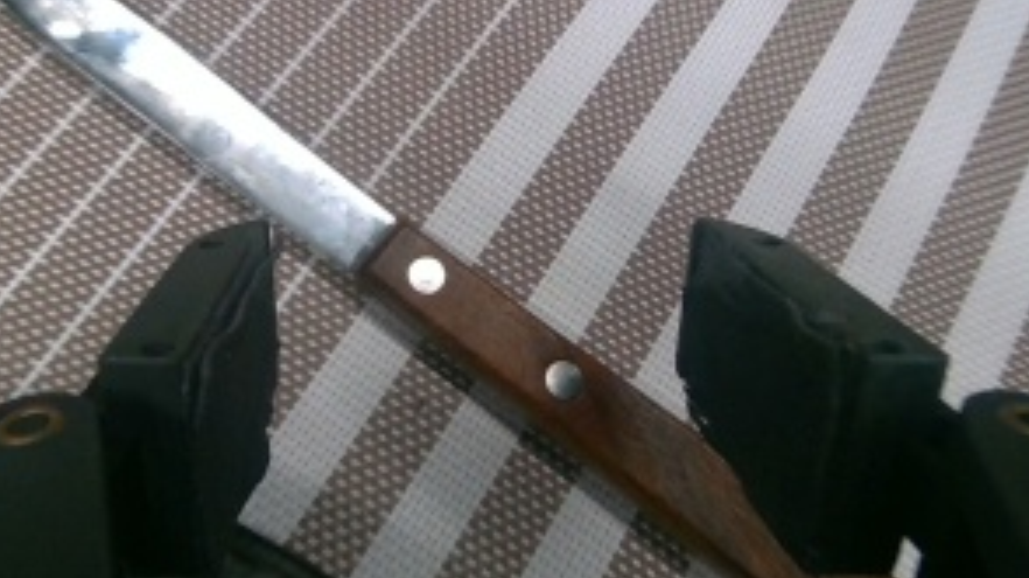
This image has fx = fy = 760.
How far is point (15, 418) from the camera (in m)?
0.06
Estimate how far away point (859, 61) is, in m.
0.16
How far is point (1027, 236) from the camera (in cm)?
15.1
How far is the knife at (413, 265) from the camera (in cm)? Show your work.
Physical size ≈ 1.3 cm
Edges: (386, 303), (432, 241)
Apparent size = √((432 - 386)² + (303 - 241)²) = 77 px
Distance = focal length · physical size / apparent size = 760 · 1.3 / 77 = 12.8 cm
